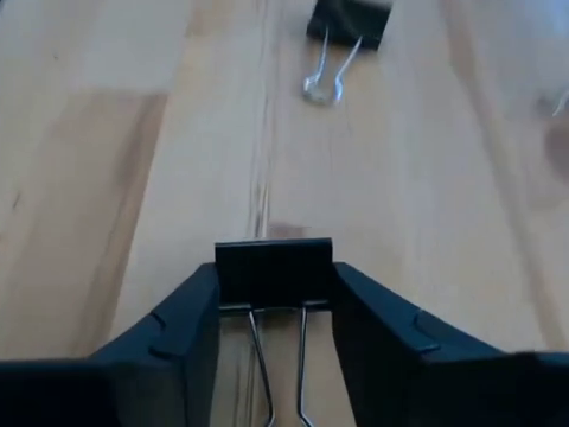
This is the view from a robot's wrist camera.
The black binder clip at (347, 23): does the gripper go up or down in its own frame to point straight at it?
up

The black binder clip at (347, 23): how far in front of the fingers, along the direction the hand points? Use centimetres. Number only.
8.9

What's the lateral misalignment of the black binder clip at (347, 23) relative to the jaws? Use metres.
0.036 right

